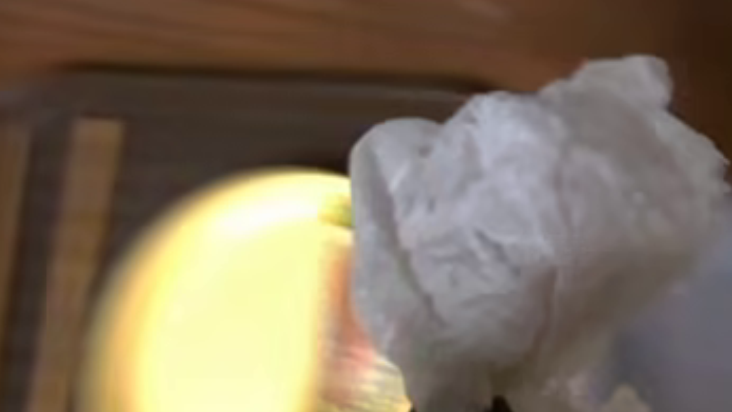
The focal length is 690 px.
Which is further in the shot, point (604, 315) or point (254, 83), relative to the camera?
point (254, 83)

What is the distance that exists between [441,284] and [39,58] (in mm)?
357

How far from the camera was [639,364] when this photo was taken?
273 millimetres

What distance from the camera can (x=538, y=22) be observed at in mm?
314

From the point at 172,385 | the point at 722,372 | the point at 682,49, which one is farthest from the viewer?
the point at 172,385

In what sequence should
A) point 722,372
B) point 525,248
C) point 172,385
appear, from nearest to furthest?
point 525,248 < point 722,372 < point 172,385

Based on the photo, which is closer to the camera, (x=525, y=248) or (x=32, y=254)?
(x=525, y=248)

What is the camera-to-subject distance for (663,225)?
0.101m

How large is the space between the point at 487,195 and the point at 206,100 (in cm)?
27.6

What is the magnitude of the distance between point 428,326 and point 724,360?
8.78 inches

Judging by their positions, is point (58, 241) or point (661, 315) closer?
point (661, 315)

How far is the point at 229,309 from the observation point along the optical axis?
327mm

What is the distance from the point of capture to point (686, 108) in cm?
28.8

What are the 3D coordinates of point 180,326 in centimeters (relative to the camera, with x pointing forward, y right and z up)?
(33.2, -8.5, -5.6)

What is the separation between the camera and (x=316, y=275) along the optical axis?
0.317 metres

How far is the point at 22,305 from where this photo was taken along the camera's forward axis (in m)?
0.361

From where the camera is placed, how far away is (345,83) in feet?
1.084

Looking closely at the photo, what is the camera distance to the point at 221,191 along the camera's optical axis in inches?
12.70

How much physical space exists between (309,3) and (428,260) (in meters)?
0.276

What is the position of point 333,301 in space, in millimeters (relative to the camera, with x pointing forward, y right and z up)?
(313, -14, -43)

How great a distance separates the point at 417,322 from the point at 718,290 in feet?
0.733

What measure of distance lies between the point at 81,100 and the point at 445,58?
189 mm

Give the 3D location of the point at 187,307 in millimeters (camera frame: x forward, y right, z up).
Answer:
(333, -82, -47)
